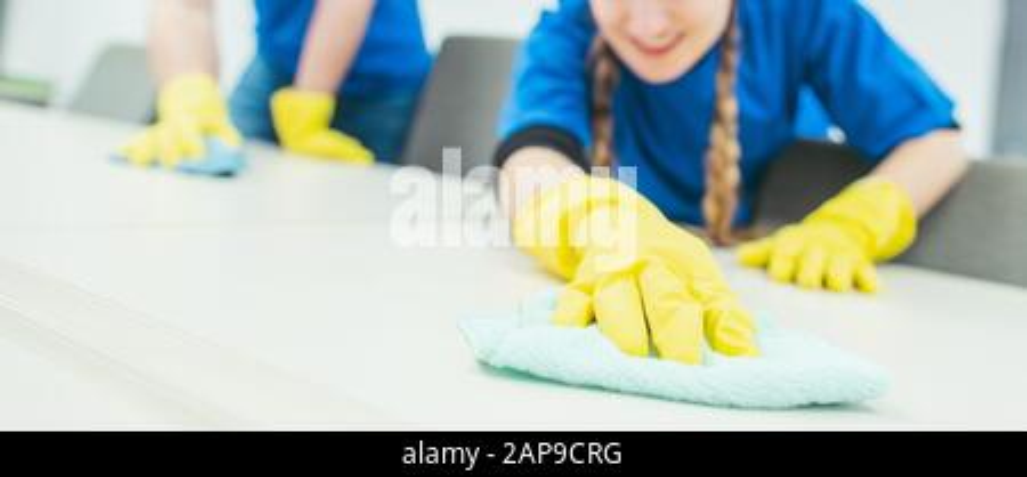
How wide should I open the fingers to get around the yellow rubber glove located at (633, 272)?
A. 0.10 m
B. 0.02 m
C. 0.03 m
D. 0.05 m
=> A
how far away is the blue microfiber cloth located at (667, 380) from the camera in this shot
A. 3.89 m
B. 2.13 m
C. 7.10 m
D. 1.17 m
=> D
